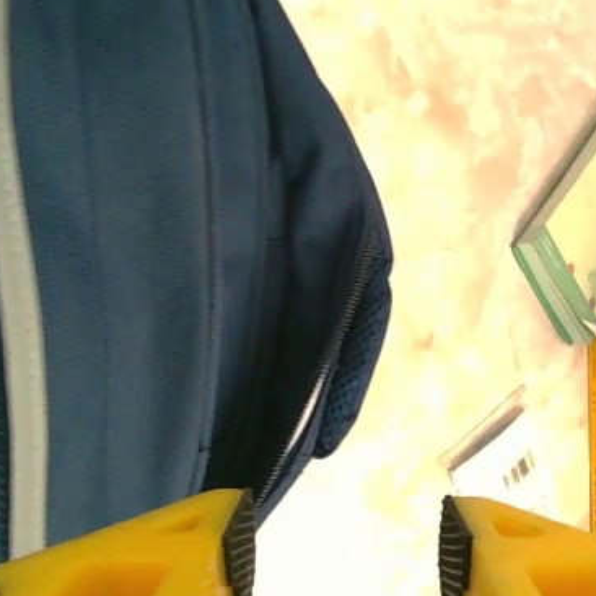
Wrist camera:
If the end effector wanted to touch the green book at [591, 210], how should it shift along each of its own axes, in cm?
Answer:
right: 16.3 centimetres / down: 6.8 centimetres / forward: 34.2 centimetres
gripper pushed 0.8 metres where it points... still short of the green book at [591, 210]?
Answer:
no
